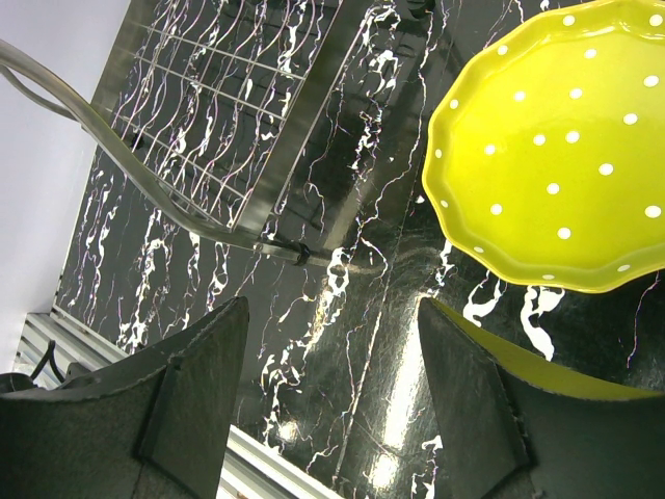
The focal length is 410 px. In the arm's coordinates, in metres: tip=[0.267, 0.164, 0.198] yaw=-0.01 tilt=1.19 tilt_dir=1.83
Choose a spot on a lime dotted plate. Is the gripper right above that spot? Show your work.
Lime dotted plate: at (543, 176)
Spot straight below the gripper: (474, 329)
Gap right in the image: about 0.060 m
Gap up in the image: about 0.102 m
Image right, in the arm's axes = (cos(yaw), sin(yaw)) = (cos(-0.01), sin(-0.01)) = (1.000, -0.010)
Image up, in the arm's axes = (-sin(yaw), cos(yaw)) = (0.010, 1.000)
Move = gap right * image right + gap up * image up = 0.060 * (1.000, -0.010) + 0.102 * (0.010, 1.000) = (0.061, 0.101) m
New position = tip + move = (0.267, 0.164) + (0.061, 0.101) = (0.328, 0.265) m
Length of the move = sqrt(0.061^2 + 0.101^2) = 0.118 m
Lined up (within 0.02 m)? 0.118 >= 0.02, so no
